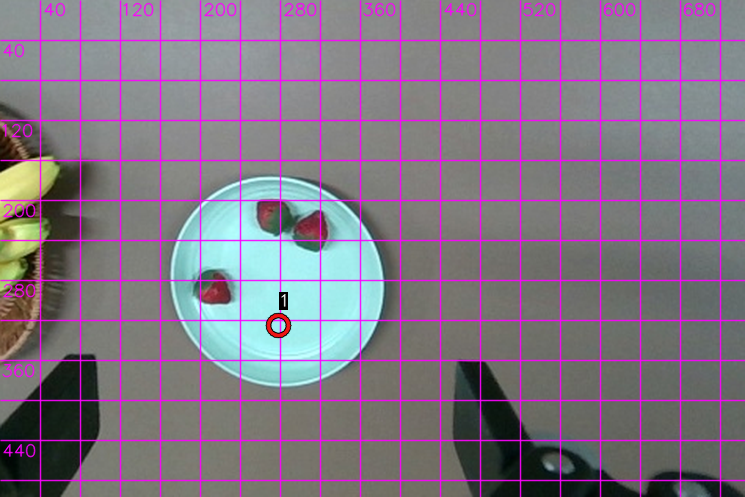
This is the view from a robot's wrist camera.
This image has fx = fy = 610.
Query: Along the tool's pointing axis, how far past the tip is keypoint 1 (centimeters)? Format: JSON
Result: {"result_cm": 40.7}
